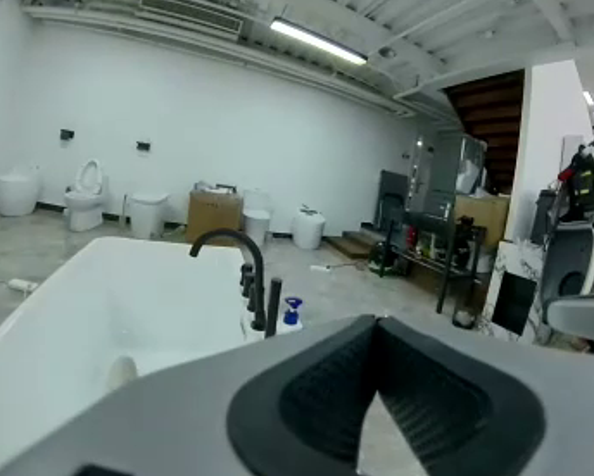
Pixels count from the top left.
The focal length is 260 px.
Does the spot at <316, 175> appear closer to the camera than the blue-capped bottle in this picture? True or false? false
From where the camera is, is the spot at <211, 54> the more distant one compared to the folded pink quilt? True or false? There isn't a folded pink quilt in this view.
